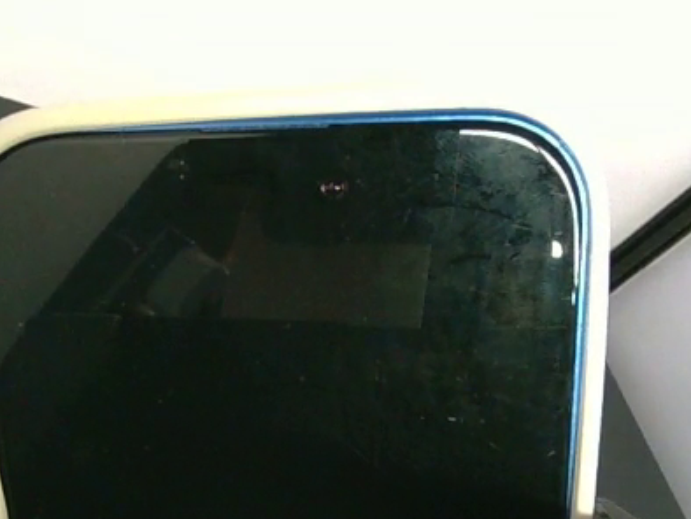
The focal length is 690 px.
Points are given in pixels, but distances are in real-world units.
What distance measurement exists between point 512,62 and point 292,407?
0.567m

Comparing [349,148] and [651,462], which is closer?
[349,148]

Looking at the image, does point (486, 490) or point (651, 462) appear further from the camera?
point (651, 462)

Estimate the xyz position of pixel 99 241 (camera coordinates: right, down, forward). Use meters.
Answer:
(-0.030, -0.002, 0.081)

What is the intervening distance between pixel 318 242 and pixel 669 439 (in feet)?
2.581

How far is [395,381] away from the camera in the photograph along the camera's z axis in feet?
0.279

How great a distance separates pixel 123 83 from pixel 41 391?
19.68 inches

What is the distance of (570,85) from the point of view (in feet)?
2.078

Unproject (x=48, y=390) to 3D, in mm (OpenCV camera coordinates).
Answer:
(-37, 16, 83)

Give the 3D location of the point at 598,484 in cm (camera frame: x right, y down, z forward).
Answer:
(22.4, 20.0, 62.1)

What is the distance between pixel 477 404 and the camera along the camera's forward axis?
8.5 cm

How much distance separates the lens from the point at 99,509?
8.5 centimetres

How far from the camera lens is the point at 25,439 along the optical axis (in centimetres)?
8.3

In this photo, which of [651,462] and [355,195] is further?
[651,462]

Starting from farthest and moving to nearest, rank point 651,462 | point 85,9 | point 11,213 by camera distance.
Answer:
point 651,462, point 85,9, point 11,213

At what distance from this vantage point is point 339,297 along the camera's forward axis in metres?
0.083

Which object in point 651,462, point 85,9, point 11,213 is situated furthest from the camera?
point 651,462

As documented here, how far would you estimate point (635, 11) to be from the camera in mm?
586

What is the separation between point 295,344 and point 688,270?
31.58 inches

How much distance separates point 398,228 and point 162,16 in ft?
1.559

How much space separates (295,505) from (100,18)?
1.592ft

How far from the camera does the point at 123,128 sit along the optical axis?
0.079 metres

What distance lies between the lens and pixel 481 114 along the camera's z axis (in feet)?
0.265
